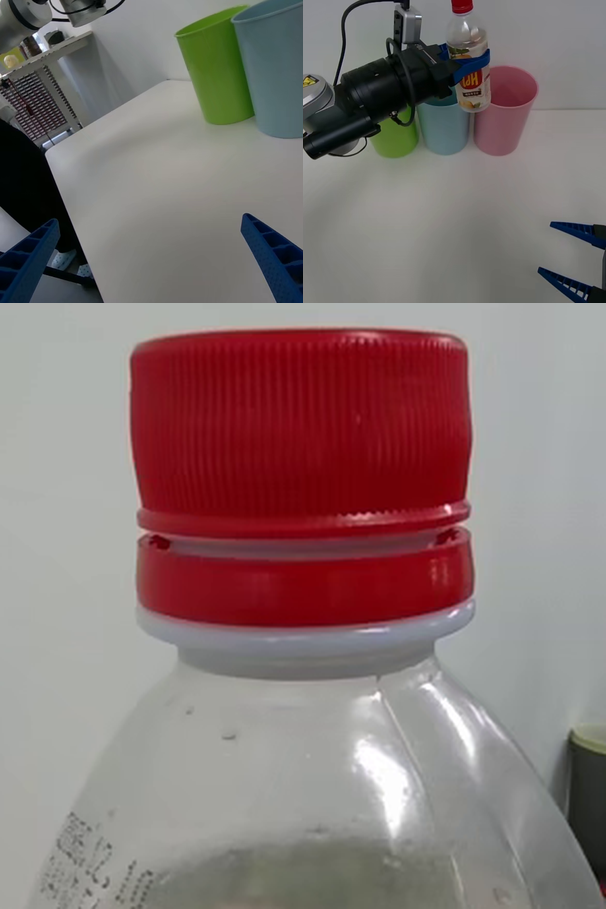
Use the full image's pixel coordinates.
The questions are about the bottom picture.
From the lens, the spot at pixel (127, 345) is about 0.410 m away.
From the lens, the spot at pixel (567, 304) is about 1.028 m away.
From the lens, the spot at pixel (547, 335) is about 0.974 m away.
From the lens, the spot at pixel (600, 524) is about 1.405 m away.
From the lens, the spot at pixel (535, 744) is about 1.254 m away.
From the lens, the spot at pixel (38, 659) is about 0.380 m away.
